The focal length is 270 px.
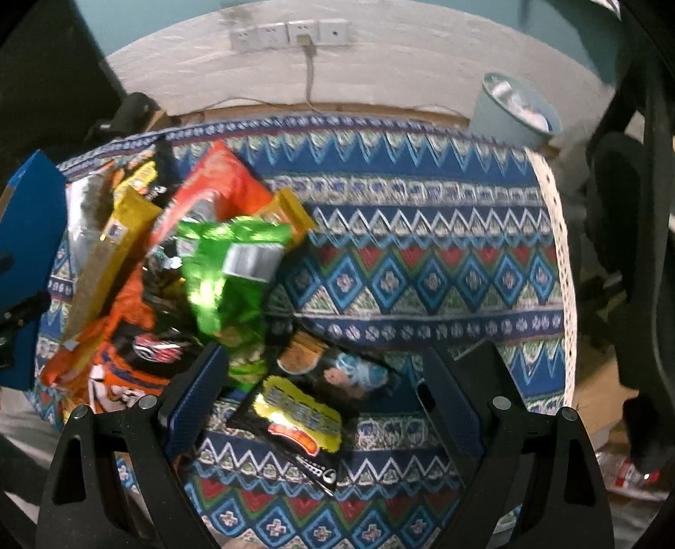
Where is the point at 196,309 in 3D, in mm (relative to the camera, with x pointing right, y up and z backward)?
(-81, -20, -140)

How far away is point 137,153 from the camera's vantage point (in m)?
0.25

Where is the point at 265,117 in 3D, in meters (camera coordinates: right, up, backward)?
(-0.075, 0.169, -0.246)

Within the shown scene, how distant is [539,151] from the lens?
478 mm

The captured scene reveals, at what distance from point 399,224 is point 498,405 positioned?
7.30 inches

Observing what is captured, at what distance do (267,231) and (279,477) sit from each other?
0.581 ft

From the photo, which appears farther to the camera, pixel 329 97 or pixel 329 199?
pixel 329 97

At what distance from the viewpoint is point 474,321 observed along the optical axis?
19.8 centimetres

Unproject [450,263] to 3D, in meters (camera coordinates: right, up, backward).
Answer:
(0.097, 0.010, -0.217)

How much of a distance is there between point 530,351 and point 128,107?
3.827 ft

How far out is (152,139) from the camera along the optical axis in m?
0.25

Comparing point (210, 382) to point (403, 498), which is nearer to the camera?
point (210, 382)

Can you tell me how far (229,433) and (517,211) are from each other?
1.044 ft

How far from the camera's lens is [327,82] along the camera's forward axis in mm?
669

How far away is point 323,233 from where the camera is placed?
0.758 ft

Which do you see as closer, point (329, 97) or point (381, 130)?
point (381, 130)

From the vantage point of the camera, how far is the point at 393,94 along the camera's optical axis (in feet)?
2.26

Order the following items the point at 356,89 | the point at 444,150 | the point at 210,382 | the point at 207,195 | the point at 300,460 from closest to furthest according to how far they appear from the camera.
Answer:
the point at 210,382, the point at 300,460, the point at 207,195, the point at 444,150, the point at 356,89

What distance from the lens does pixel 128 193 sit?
0.18 m

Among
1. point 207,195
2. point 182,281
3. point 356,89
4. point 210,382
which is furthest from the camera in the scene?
point 356,89

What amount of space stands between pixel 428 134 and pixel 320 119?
0.362 feet

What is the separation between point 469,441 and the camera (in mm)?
63

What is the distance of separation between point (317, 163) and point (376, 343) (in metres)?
0.17
